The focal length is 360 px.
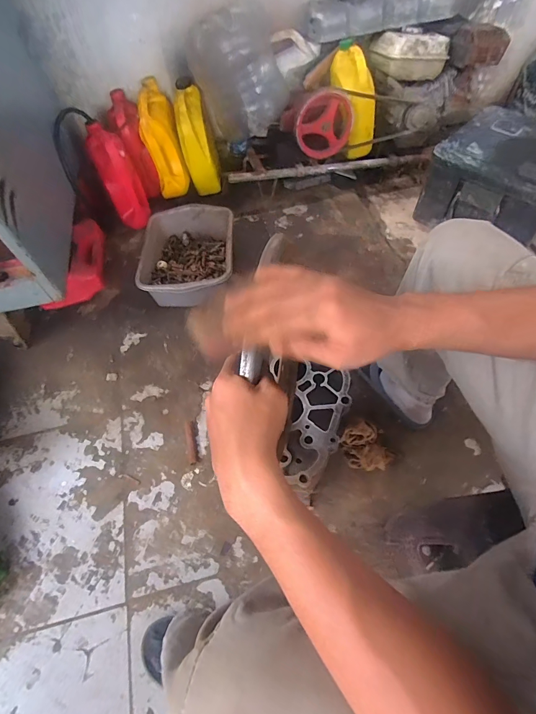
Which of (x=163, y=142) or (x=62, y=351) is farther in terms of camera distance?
(x=163, y=142)

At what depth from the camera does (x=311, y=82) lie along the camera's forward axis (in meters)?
1.186

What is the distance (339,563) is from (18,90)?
1.502 m

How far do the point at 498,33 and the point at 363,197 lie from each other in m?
0.574

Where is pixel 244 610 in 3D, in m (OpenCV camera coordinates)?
(-0.018, 0.194, 0.273)

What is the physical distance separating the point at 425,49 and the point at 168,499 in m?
1.460

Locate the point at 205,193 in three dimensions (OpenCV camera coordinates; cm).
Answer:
(-23.4, -60.7, 132.8)

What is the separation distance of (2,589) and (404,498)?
81.5 centimetres

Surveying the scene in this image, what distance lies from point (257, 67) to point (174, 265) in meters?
0.642

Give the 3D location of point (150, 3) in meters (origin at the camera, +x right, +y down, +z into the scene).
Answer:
(-0.337, -1.016, 1.026)

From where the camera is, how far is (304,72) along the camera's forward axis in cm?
119.0

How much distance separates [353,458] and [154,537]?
44.7 cm

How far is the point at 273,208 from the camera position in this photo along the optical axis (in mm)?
1339

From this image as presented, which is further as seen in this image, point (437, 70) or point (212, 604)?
point (437, 70)

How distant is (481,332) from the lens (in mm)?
309

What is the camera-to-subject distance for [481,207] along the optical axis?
3.594ft

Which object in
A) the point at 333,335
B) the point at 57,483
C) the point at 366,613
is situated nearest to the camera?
the point at 366,613

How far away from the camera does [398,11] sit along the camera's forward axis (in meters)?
1.114

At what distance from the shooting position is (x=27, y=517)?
30.06 inches

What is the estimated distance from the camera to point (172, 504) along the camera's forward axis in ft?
2.516

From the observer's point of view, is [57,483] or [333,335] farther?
[57,483]

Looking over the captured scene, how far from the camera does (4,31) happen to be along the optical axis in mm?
971

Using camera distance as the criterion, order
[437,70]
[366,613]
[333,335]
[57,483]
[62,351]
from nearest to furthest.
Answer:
[366,613] < [333,335] < [57,483] < [62,351] < [437,70]
